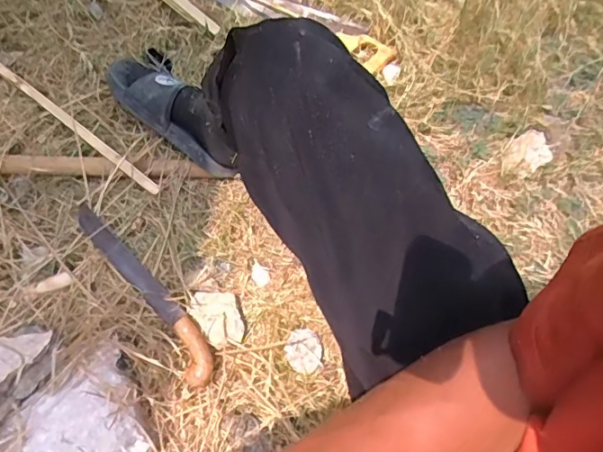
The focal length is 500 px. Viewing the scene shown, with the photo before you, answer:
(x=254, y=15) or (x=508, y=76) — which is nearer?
(x=508, y=76)

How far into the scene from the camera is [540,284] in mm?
757

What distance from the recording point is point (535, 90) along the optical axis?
0.848 m

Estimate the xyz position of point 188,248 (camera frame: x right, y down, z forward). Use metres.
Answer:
(-0.175, 0.036, 0.775)

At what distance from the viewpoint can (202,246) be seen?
78.2 centimetres

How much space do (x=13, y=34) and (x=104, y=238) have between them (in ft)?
1.325

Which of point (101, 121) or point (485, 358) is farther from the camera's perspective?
point (101, 121)

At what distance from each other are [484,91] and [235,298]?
0.510m

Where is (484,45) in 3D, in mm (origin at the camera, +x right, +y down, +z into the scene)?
(311, -306, 850)

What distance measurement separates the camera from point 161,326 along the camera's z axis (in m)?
0.721

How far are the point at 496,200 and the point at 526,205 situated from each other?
50 mm

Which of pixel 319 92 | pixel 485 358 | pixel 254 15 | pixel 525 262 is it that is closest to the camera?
pixel 485 358

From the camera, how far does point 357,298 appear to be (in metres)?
0.407

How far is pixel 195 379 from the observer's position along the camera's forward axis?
68.7 cm

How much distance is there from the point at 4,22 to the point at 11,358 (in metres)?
0.561

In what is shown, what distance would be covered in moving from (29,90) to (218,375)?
1.794 feet

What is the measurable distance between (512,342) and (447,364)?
0.140 feet

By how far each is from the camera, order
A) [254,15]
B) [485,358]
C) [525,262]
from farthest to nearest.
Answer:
[254,15], [525,262], [485,358]

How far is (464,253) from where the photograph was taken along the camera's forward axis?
1.282ft

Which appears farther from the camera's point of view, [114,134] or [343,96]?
[114,134]

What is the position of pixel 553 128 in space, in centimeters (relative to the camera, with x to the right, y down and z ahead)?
(43.0, -16.6, 85.2)

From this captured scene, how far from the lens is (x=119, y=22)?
2.954ft

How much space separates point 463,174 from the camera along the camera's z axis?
0.833 m
